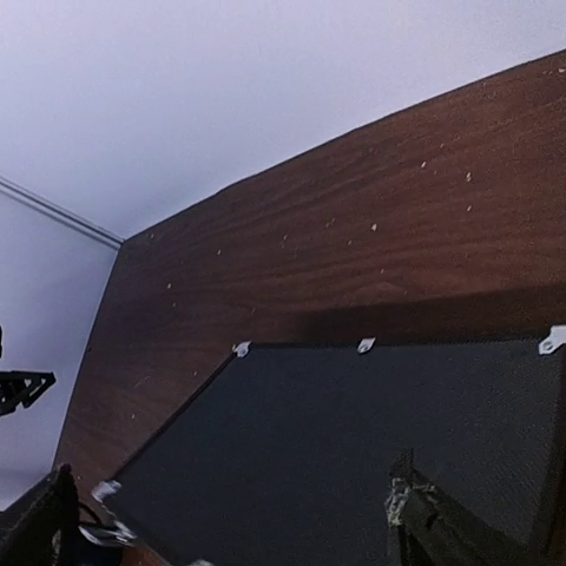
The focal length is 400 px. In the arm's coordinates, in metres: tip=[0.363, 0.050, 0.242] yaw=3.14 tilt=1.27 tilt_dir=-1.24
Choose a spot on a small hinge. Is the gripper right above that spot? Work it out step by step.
Small hinge: at (561, 335)
Where the gripper would land: (477, 503)
Offset right in the image ≈ 0.095 m
Offset up in the image ≈ 0.072 m
Image right, in the arm's axes = (cos(yaw), sin(yaw)) = (cos(3.14), sin(3.14)) = (-1.000, 0.002)
Image up, in the arm's axes = (-sin(yaw), cos(yaw)) = (-0.002, -1.000)
Move = offset right * image right + offset up * image up = 0.095 * (-1.000, 0.002) + 0.072 * (-0.002, -1.000) = (-0.095, -0.072) m
Goal = tip + move = (0.363, 0.050) + (-0.095, -0.072) = (0.268, -0.022) m
Distance to move = sqrt((-0.095)^2 + (-0.072)^2) = 0.119 m
Lined up (within 0.02 m)? 0.119 >= 0.02, so no
